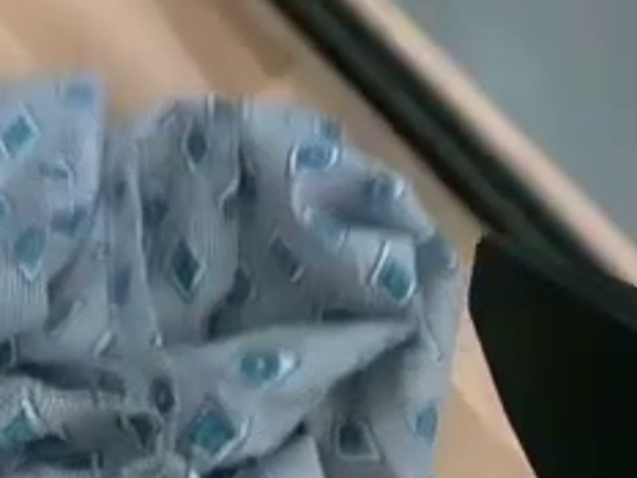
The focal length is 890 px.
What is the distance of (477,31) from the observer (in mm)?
1417

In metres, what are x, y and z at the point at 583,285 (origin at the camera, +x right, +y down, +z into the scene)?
(0.026, 0.004, 0.099)

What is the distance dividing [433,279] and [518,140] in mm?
102

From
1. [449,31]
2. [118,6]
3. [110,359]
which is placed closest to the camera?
[110,359]

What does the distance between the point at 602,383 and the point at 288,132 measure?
226mm

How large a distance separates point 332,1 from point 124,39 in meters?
0.090

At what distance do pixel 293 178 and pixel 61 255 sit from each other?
0.265 feet

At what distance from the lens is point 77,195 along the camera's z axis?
0.949 ft

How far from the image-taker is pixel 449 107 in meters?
0.386

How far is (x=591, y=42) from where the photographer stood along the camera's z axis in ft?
4.783

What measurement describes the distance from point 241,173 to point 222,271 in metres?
0.035

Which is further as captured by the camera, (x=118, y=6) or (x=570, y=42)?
(x=570, y=42)

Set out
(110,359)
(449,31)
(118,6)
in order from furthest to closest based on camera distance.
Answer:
(449,31)
(118,6)
(110,359)

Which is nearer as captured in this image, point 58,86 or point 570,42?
point 58,86

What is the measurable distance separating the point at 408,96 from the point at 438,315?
10.7 cm

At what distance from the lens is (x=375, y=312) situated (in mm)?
305

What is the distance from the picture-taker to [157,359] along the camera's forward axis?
266 millimetres

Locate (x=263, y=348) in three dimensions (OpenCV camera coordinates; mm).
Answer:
(-19, 35, 296)

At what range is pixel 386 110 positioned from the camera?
389mm

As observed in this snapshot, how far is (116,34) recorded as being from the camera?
36.9 centimetres

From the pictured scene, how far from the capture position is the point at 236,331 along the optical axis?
0.317m

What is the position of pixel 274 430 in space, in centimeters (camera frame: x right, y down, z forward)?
(-1.5, 6.0, 29.5)
